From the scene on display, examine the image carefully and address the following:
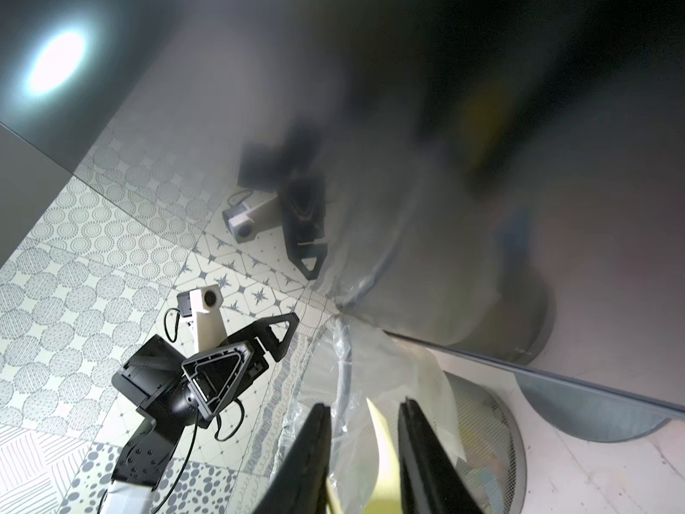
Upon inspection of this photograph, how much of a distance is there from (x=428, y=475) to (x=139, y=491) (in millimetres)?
507

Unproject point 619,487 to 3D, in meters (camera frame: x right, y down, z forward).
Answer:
(0.271, 0.209, 0.267)

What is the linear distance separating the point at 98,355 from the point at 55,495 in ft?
0.883

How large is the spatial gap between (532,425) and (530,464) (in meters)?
0.041

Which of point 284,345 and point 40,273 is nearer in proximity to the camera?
point 284,345

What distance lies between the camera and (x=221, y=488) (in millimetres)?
771

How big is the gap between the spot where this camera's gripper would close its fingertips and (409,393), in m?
0.222

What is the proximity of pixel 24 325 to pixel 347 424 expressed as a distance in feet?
2.829

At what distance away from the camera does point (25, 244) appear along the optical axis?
750mm

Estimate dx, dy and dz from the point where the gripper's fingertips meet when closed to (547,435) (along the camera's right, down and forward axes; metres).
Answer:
(0.247, 0.156, 0.246)

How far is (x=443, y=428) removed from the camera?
0.299 metres

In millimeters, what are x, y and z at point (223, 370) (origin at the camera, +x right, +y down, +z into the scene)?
(-132, 118, 335)

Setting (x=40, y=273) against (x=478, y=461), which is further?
(x=40, y=273)

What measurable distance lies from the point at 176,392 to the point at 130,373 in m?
0.060

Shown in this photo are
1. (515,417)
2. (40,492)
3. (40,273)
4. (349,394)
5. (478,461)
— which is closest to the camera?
(349,394)

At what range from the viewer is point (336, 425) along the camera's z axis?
26.6 centimetres

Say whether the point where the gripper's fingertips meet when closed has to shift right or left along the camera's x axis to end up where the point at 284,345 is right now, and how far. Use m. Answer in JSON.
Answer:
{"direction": "left", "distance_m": 0.089}

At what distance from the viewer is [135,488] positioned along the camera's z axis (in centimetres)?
40.4

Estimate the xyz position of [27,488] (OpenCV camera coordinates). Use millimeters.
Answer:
(-663, 456, 664)

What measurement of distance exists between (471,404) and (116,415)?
2.684ft

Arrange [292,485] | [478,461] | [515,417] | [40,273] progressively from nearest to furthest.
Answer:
[292,485] → [478,461] → [515,417] → [40,273]

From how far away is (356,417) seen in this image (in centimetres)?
26.9

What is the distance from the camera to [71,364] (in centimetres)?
72.8

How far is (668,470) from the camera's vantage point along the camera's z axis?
9.46 inches

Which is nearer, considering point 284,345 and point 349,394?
point 349,394

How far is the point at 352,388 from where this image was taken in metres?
0.282

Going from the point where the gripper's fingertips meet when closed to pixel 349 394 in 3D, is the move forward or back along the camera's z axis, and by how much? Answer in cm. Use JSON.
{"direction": "forward", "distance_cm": 18.4}
